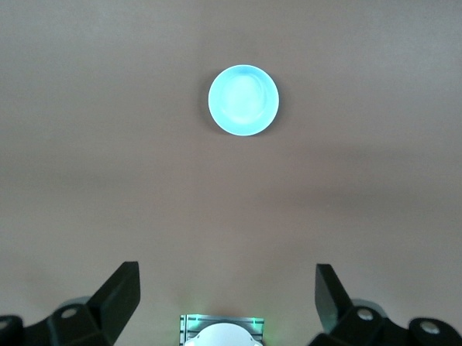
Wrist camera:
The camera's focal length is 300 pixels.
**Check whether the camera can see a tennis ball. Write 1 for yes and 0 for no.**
0

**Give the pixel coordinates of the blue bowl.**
<243, 101>

